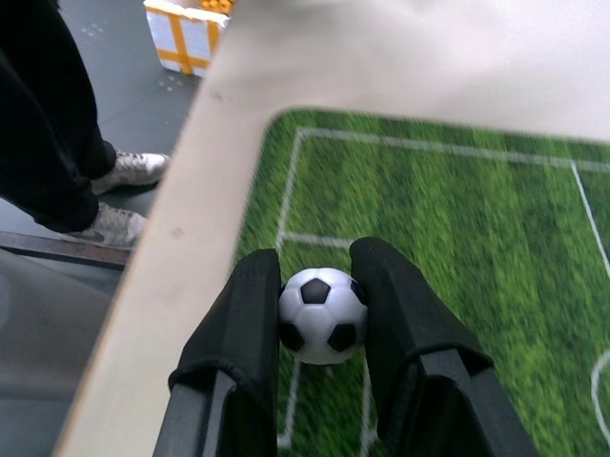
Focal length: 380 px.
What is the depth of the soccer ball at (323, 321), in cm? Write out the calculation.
Real size ≈ 2.1 cm
Endpoints: (323, 268), (323, 365)
Size in pixels = 365 − 268 = 97 px
Distance = focal length × real size ÷ size in pixels = 380 × 2.1 ÷ 97 = 8.2 cm
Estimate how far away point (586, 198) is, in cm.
13.9
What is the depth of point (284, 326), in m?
0.080
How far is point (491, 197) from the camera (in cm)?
13.7
